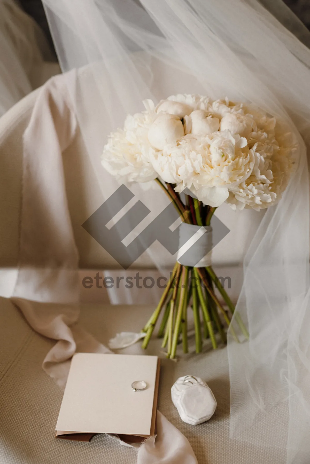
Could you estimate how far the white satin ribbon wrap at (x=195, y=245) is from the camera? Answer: I'd say 80.5 centimeters.
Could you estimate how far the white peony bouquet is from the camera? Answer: I'd say 68.9 centimeters.
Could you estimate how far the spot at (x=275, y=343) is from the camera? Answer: I'd say 80.1 centimeters.
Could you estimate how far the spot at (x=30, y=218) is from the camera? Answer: I'd say 92.9 centimeters.
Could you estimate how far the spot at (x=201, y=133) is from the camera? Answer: I'd say 71.2 centimeters.
